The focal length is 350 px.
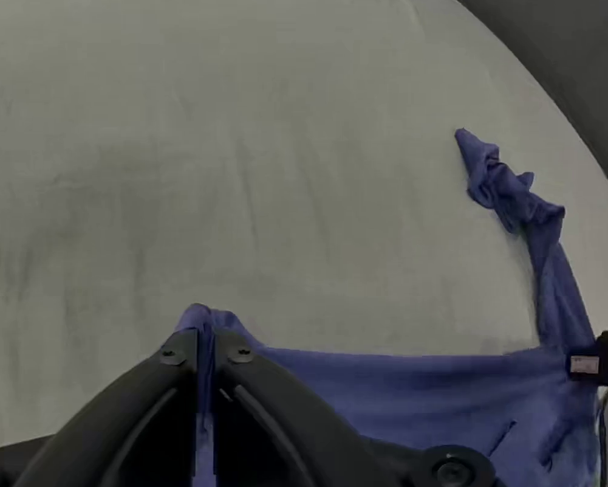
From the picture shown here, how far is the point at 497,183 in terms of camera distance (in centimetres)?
37.6

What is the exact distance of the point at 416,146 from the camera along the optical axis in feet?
1.238

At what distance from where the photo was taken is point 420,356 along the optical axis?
26.2cm

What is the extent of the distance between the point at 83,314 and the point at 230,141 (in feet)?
0.598

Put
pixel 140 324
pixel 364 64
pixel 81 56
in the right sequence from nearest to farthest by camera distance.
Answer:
pixel 140 324 → pixel 81 56 → pixel 364 64

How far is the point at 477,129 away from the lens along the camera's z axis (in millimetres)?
461

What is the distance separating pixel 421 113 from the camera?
1.367 ft

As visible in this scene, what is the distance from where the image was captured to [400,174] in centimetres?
34.4

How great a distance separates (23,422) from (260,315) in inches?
6.45

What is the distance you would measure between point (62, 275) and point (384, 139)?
1.070ft

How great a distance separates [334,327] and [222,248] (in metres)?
0.097

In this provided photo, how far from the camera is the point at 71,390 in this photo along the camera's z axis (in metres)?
0.159

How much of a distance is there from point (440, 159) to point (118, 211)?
0.343m

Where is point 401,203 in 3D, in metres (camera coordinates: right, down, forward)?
(0.093, -0.034, 0.325)

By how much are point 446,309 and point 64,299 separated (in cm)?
29.4

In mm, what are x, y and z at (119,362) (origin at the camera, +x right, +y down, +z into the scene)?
(-103, 75, 179)

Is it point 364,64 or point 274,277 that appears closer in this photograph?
point 274,277

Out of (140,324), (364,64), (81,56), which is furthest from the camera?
(364,64)

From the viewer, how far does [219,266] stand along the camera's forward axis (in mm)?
230

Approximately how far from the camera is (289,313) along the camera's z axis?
0.777 feet

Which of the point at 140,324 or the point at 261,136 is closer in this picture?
the point at 140,324

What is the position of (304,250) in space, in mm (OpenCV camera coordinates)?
(1, 5, 262)

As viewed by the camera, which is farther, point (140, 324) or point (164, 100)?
point (164, 100)
